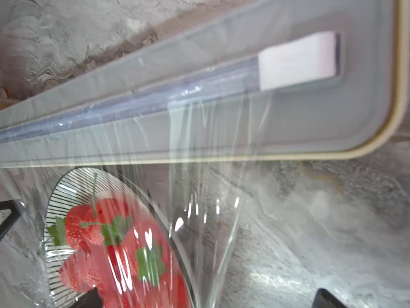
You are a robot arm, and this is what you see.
vertical gripper jog to the dispenser at (229, 106) in wrist frame: Up: 7.4 cm.
sideways offset of the dispenser at (229, 106) from fingertips: Right: 0.9 cm.
